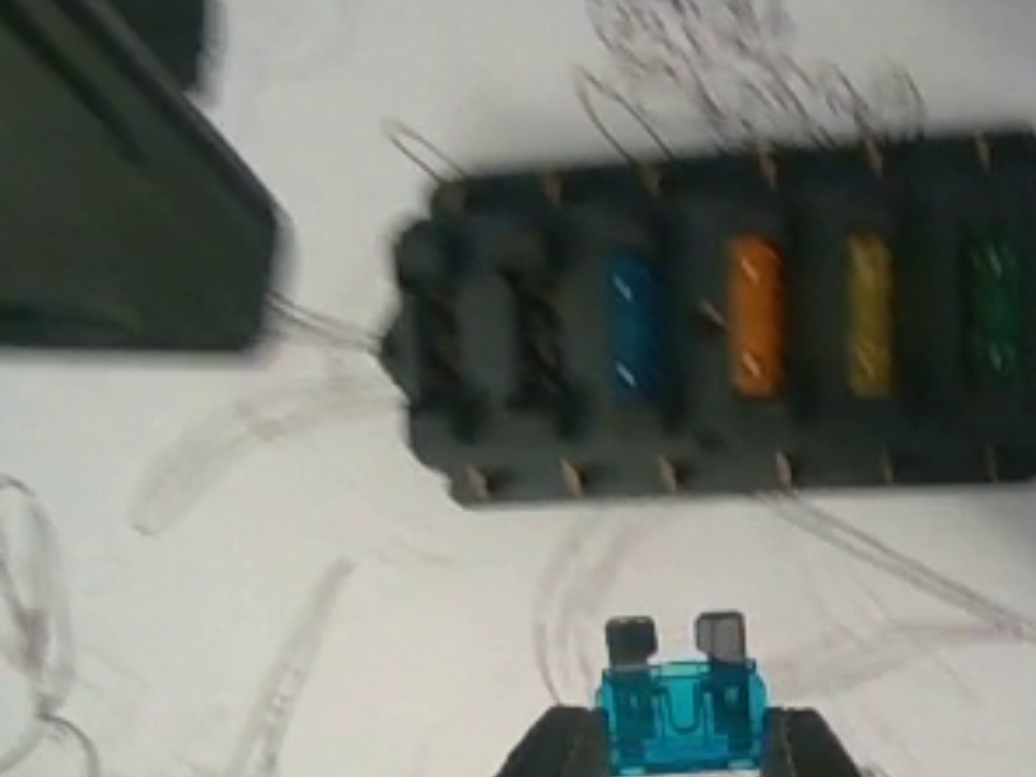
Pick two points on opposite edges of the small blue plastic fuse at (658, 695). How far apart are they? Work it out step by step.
Real size ≈ 1.8 cm
Edge pixels: (600, 698), (764, 691)
Size in pixels = √((764 − 600)² + (698 − 691)²) = 164 px
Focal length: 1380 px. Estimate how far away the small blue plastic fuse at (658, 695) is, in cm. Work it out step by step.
Depth = focal length × real size ÷ size in pixels = 1380 × 1.8 ÷ 164 = 15.1 cm
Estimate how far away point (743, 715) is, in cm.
14.6
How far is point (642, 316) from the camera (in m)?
0.185
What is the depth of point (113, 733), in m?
0.252
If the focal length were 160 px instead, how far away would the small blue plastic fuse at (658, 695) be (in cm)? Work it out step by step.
Depth = focal length × real size ÷ size in pixels = 160 × 1.8 ÷ 164 = 1.8 cm
